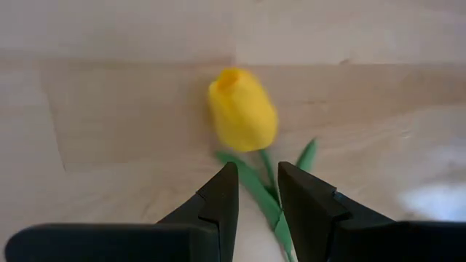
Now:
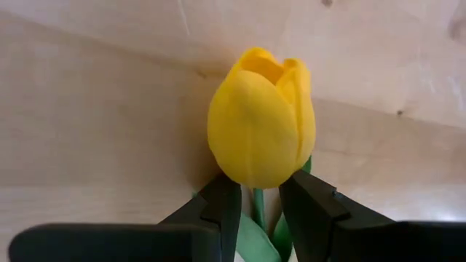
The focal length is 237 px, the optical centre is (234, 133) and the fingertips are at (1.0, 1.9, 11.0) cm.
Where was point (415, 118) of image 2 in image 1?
[358, 64]
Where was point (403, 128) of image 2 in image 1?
[350, 74]
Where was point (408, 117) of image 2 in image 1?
[352, 64]
